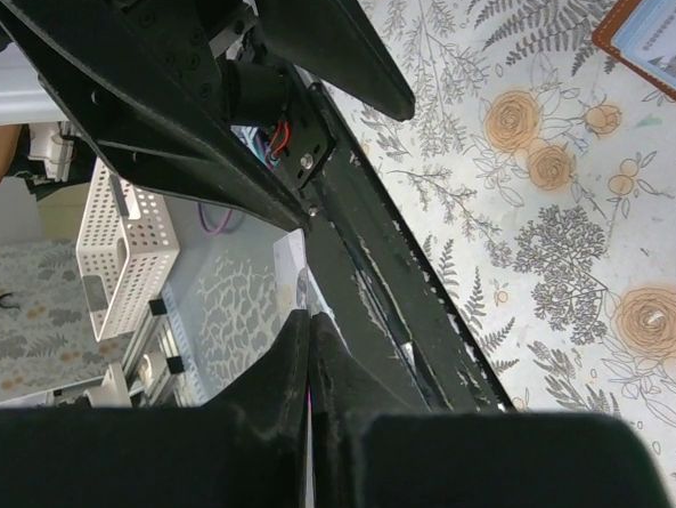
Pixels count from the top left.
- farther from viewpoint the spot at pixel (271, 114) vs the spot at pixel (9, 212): the spot at pixel (9, 212)
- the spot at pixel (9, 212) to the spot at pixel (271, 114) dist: 210cm
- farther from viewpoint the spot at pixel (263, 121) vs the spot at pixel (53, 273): the spot at pixel (53, 273)
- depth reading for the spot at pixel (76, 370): 196cm
